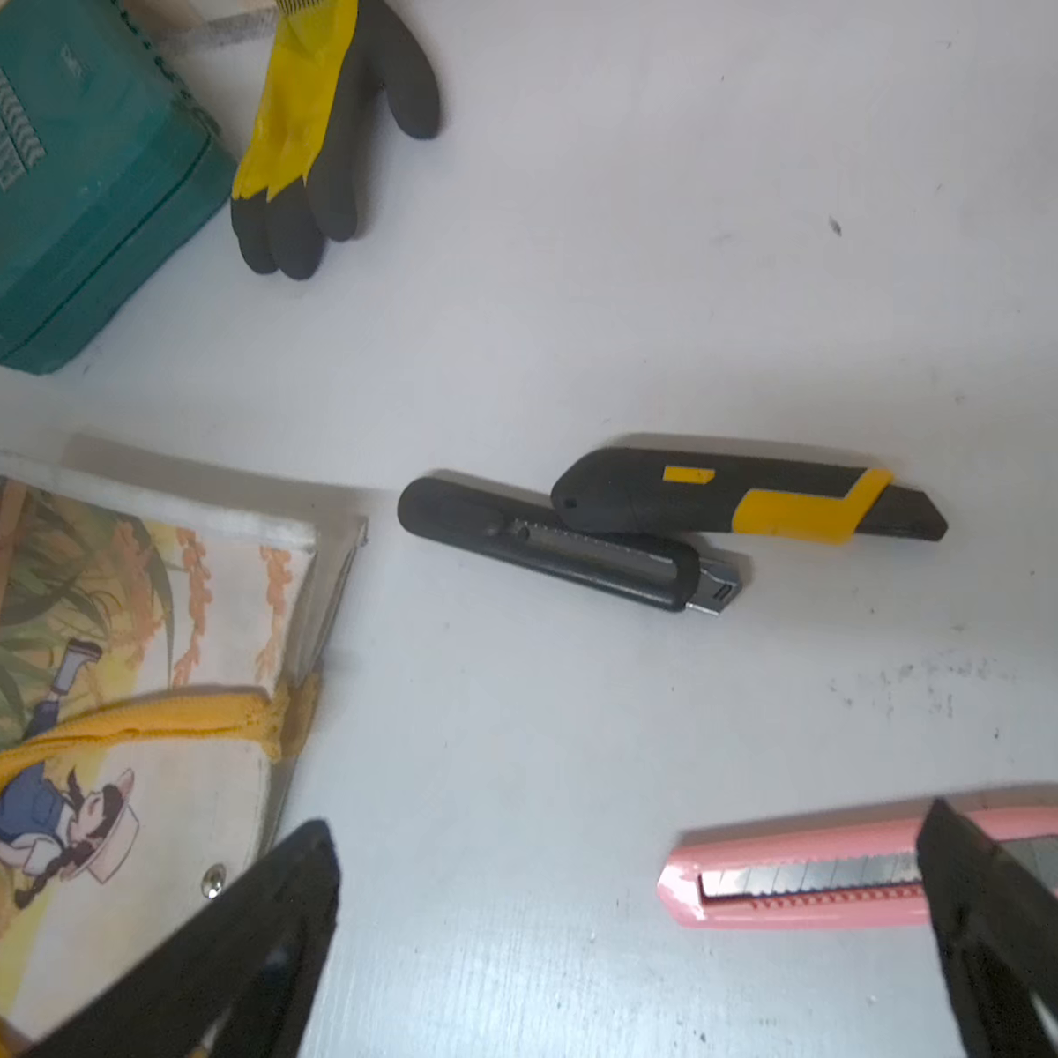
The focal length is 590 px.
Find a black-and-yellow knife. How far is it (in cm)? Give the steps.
Location: (625, 490)
Endpoints: (554, 487), (934, 504)
Span in pixels = sqrt((934 - 554)^2 + (504 - 487)^2) = 380 px
Physical span ≈ 14.7 cm
Distance = focal length * physical span / span in pixels = 590 * 14.7 / 380 = 22.8 cm
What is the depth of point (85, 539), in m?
0.312
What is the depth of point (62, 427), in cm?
37.1
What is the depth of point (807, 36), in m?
0.300
